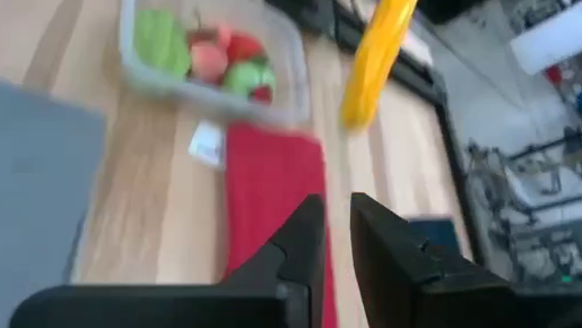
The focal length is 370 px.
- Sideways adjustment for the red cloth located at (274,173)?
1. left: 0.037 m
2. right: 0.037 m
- 1.
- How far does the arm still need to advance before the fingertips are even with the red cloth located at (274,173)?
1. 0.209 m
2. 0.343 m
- 1.
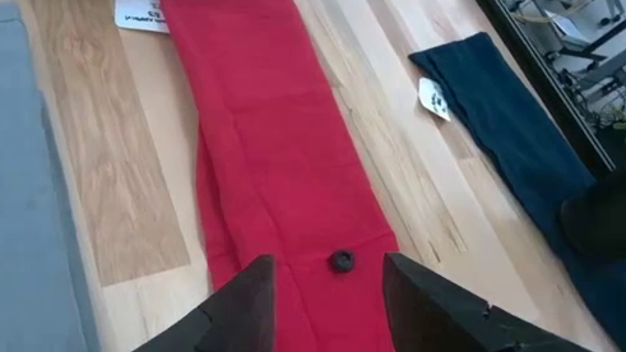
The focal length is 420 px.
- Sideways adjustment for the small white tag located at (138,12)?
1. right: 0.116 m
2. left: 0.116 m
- 2.
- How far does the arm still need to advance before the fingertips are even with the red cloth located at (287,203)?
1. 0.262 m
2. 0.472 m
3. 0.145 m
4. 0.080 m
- 3.
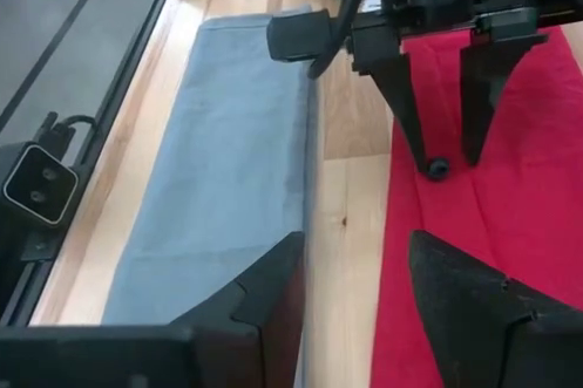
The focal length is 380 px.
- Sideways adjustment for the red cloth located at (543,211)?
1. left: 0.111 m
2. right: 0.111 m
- 2.
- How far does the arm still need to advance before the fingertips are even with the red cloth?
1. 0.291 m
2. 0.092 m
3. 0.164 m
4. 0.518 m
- 2.
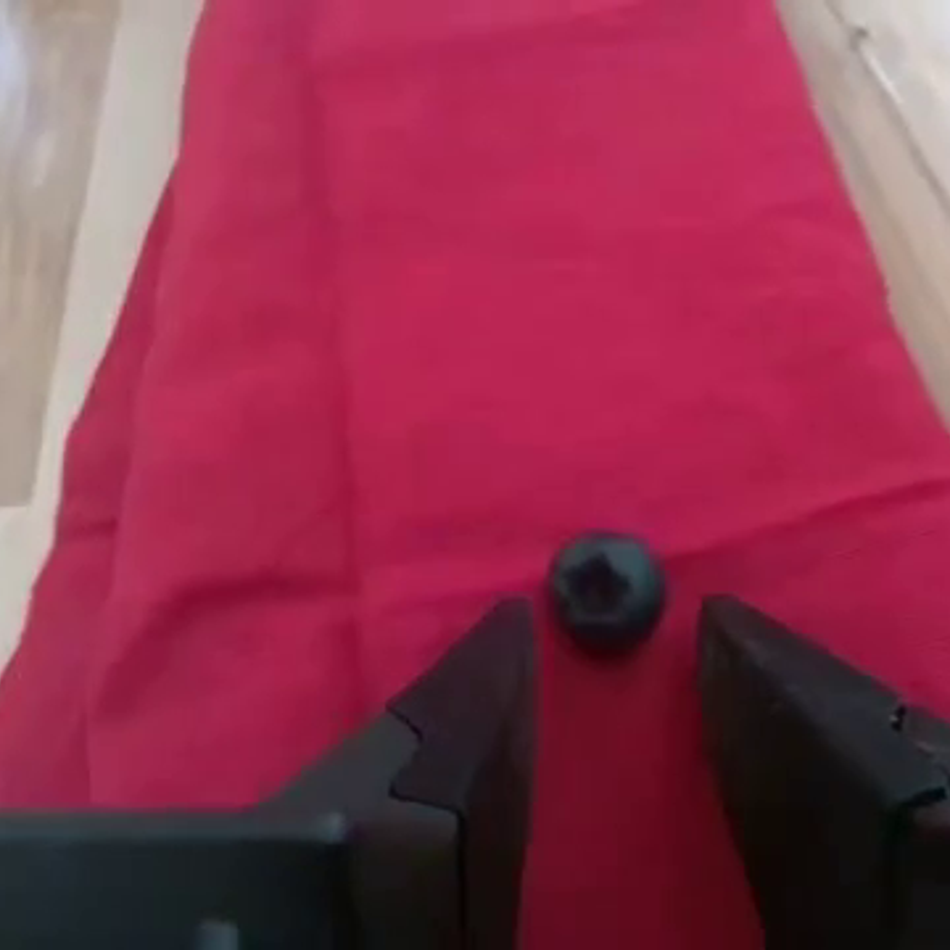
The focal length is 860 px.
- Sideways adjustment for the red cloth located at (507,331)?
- Left: 0.015 m
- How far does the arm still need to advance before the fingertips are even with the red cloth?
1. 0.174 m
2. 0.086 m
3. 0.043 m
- 3.
